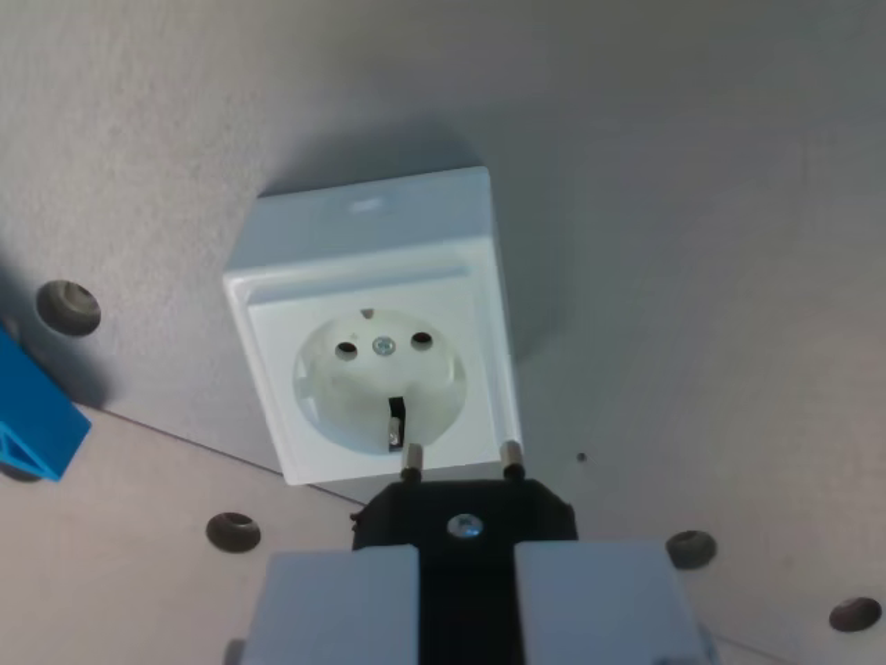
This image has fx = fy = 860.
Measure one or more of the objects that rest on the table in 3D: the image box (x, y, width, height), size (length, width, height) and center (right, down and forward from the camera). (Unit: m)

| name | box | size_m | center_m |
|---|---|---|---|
| white power socket | [224, 168, 297, 317] | [0.059, 0.058, 0.048] | [-0.014, -0.003, 0.213] |

